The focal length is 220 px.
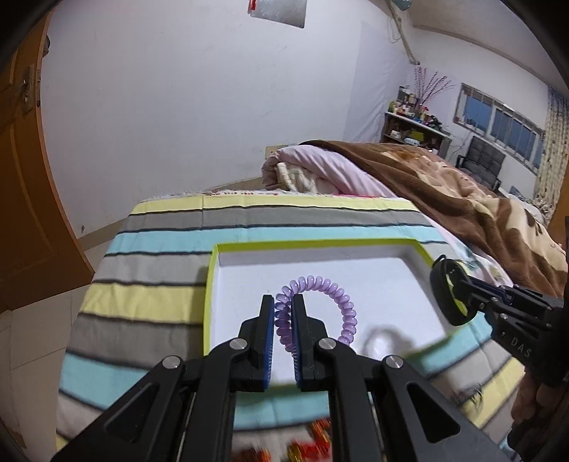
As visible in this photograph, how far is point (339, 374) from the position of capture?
6.3 centimetres

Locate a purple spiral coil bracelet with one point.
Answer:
(320, 295)

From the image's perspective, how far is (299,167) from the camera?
0.65 meters

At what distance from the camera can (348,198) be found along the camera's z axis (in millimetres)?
412

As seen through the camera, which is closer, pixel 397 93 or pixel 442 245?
pixel 442 245

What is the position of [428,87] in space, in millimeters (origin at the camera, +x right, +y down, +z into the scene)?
(1692, -1798, 1572)

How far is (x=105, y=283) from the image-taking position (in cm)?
20.3

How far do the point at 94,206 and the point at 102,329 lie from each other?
3.632 feet

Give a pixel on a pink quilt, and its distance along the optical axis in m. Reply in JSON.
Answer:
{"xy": [320, 170], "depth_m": 0.606}

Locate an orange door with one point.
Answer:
[21, 213]

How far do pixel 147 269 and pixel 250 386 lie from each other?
0.745 ft

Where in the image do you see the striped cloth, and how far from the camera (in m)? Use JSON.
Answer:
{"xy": [160, 248], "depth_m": 0.262}

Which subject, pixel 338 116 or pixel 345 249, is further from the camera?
pixel 338 116

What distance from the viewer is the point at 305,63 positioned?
106.7 centimetres

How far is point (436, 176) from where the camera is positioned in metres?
0.75

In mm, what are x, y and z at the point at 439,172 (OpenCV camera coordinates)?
(817, -370, 867)

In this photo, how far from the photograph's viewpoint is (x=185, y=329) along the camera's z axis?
185mm

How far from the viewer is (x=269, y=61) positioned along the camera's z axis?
94.9 centimetres

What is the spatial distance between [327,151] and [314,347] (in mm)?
661

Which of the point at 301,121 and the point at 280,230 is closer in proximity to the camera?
the point at 280,230

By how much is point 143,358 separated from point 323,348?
0.567 feet
